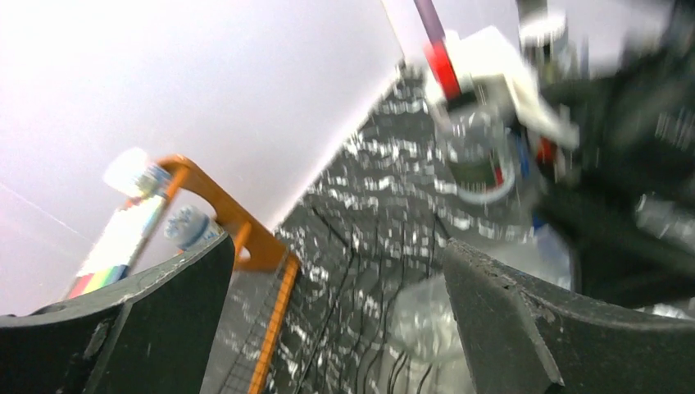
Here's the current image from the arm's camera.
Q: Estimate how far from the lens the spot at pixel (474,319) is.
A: Close to 0.113 metres.
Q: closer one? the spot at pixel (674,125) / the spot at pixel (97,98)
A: The spot at pixel (674,125) is in front.
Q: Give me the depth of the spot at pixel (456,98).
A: Roughly 0.174 metres.
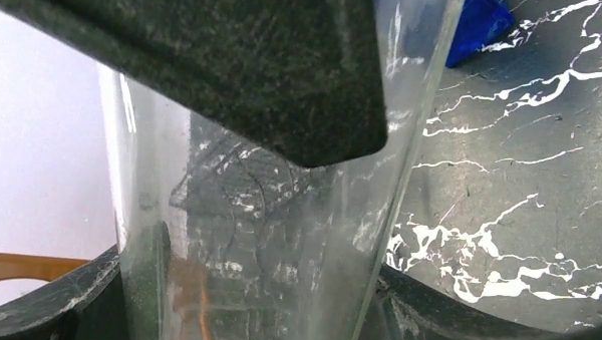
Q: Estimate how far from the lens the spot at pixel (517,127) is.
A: Close to 0.334 metres.
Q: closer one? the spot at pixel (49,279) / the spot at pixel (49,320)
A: The spot at pixel (49,320) is in front.
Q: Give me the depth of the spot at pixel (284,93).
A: Roughly 0.049 metres.
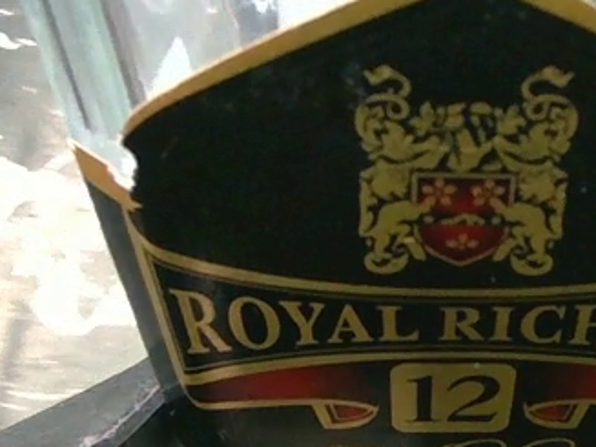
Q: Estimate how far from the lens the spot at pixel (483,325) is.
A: Close to 0.069 metres.
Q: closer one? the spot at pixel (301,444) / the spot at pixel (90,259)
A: The spot at pixel (301,444) is in front.
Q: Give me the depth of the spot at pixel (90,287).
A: Roughly 0.299 metres.
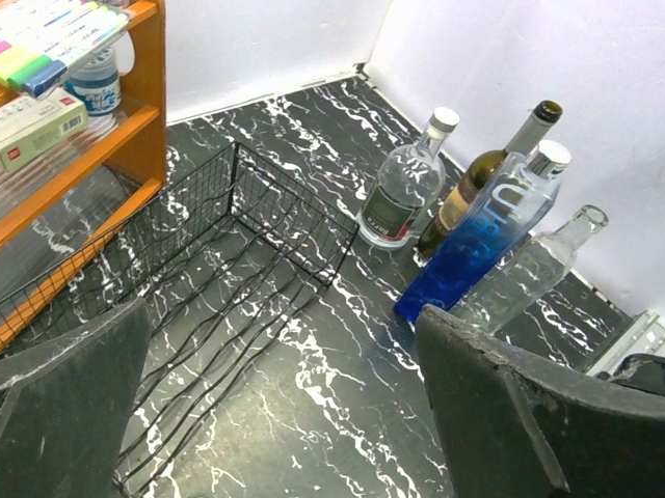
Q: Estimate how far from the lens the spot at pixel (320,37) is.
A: Close to 0.904 metres.
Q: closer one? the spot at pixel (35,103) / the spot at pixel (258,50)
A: The spot at pixel (35,103) is in front.
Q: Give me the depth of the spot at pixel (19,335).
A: Roughly 0.492 metres.
